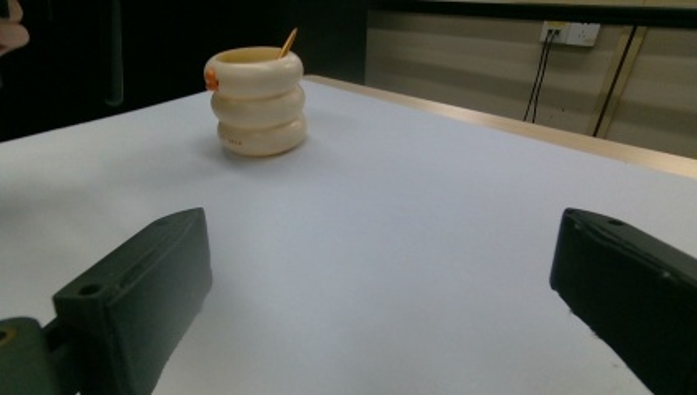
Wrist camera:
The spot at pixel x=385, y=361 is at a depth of 187 mm.
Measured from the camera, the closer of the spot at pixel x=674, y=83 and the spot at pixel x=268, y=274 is the spot at pixel x=268, y=274.
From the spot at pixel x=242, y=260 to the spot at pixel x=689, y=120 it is 1508 mm.
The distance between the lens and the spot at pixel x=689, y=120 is 1149 mm.
